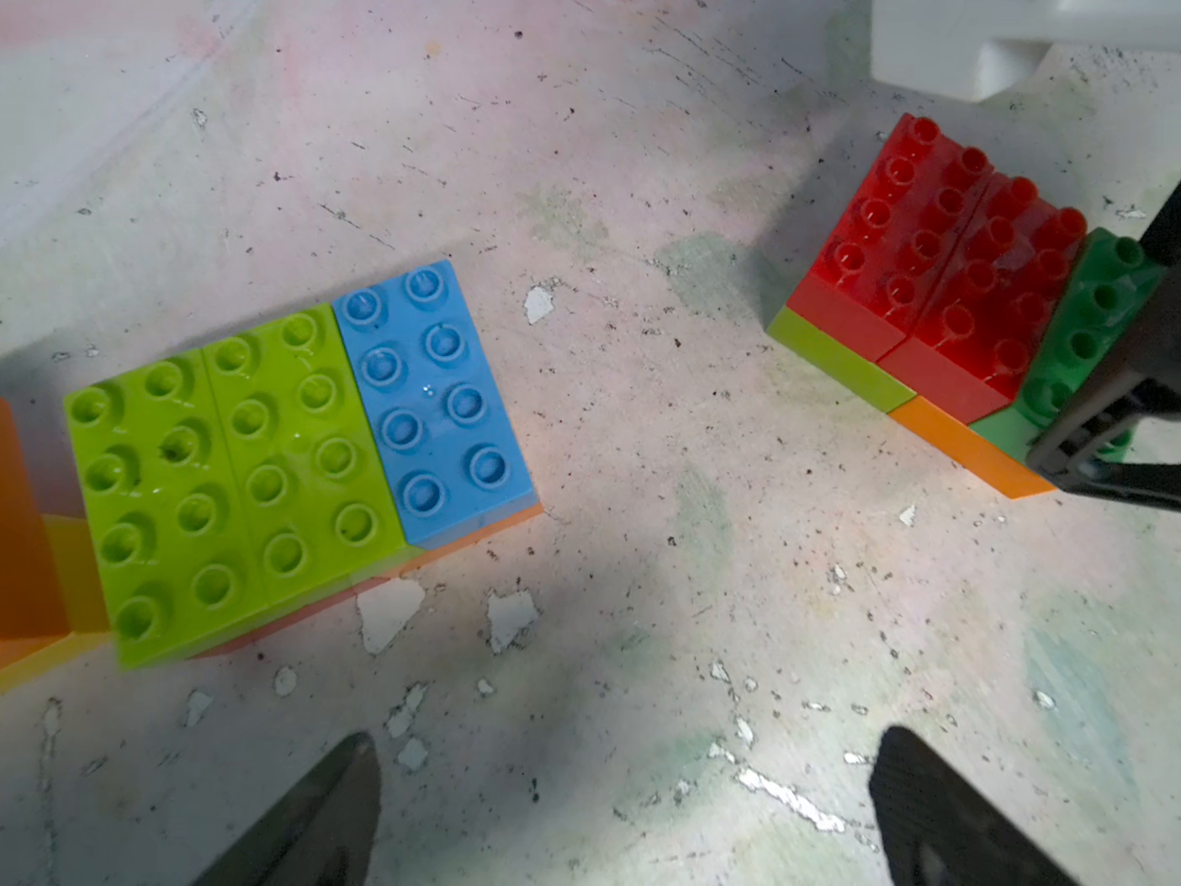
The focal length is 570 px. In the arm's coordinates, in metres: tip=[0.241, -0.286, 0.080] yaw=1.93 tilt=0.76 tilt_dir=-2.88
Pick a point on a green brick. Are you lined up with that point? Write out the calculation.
Green brick: at (793, 330)
Where the gripper would land if lowered vertically: (604, 679)
Error right in the picture ≈ 0.059 m
Error up in the picture ≈ 0.097 m
Picture right, in the arm's axes = (cos(yaw), sin(yaw)) = (cos(1.93), sin(1.93)) = (-0.352, 0.936)
Picture up, in the arm's axes = (-sin(yaw), cos(yaw)) = (-0.936, -0.352)
Move = error right * picture right + error up * picture up = 0.059 * (-0.352, 0.936) + 0.097 * (-0.936, -0.352) = (-0.112, 0.021) m
Target = tip + move = (0.241, -0.286) + (-0.112, 0.021) = (0.129, -0.265) m
Length of the move = sqrt((-0.112)^2 + 0.021^2) = 0.114 m
Lined up (within 0.02 m)? 0.114 >= 0.02, so no
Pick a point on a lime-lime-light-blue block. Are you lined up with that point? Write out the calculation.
Lime-lime-light-blue block: at (435, 407)
Where the gripper would land if lowered vertically: (604, 679)
Error right in the picture ≈ -0.044 m
Error up in the picture ≈ 0.061 m
Picture right, in the arm's axes = (cos(yaw), sin(yaw)) = (cos(1.93), sin(1.93)) = (-0.352, 0.936)
Picture up, in the arm's axes = (-sin(yaw), cos(yaw)) = (-0.936, -0.352)
Move = error right * picture right + error up * picture up = -0.044 * (-0.352, 0.936) + 0.061 * (-0.936, -0.352) = (-0.042, -0.063) m
Target = tip + move = (0.241, -0.286) + (-0.042, -0.063) = (0.199, -0.349) m
Length of the move = sqrt((-0.042)^2 + (-0.063)^2) = 0.076 m
Lined up (within 0.02 m)? 0.076 >= 0.02, so no
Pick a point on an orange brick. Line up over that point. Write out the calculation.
Orange brick: at (917, 414)
Where the gripper would land if lowered vertically: (604, 679)
Error right in the picture ≈ 0.096 m
Error up in the picture ≈ 0.072 m
Picture right, in the arm's axes = (cos(yaw), sin(yaw)) = (cos(1.93), sin(1.93)) = (-0.352, 0.936)
Picture up, in the arm's axes = (-sin(yaw), cos(yaw)) = (-0.936, -0.352)
Move = error right * picture right + error up * picture up = 0.096 * (-0.352, 0.936) + 0.072 * (-0.936, -0.352) = (-0.101, 0.065) m
Target = tip + move = (0.241, -0.286) + (-0.101, 0.065) = (0.140, -0.221) m
Length of the move = sqrt((-0.101)^2 + 0.065^2) = 0.120 m
Lined up already (within 0.02 m)? 0.120 >= 0.02, so no
